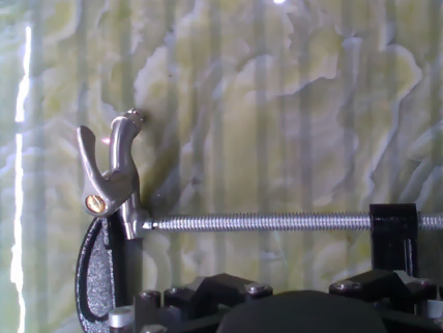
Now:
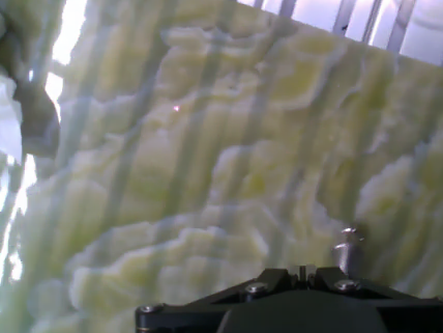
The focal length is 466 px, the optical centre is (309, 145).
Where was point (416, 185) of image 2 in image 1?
[174, 66]
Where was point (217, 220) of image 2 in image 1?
[32, 141]
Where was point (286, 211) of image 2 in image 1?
[82, 117]
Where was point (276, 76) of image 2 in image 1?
[42, 18]
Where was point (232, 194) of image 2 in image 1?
[37, 118]
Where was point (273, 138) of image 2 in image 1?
[55, 65]
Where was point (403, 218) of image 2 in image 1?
[173, 94]
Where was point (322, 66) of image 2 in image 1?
[75, 0]
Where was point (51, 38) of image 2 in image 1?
out of view
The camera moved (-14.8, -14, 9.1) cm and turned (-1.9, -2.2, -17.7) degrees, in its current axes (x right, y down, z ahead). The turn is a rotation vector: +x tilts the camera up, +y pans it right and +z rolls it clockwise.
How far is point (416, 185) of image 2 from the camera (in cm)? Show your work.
In image 1: (174, 66)
Lens distortion: small
With the camera's turn undone = (174, 66) rotated by (1.9, 2.2, 17.7) degrees = (225, 16)
Disparity in x = 225 - 416 = -191 px
Pixels from centre = 225 - 309 = -84 px
Depth = (focal length * move right - pixels from centre * move ahead) / disparity = (466 * (-14.8) - (-84) * 9.1) / (-191) = (-6896.8 - (-764.4)) / (-191) = -6132.4 / (-191) = 32.1 cm
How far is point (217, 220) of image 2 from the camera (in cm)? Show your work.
In image 1: (32, 141)
Lens distortion: small
With the camera's turn undone = (32, 141) rotated by (1.9, 2.2, 17.7) degrees = (71, 46)
Disparity in y = 46 - 220 = -174 px
Pixels from centre = 46 - 145 = -99 px
Depth = (focal length * move down - pixels from centre * move ahead) / disparity = (466 * (-14) - (-99) * 9.1) / (-174) = (-6524 - (-900.9)) / (-174) = -5623.1 / (-174) = 32.3 cm
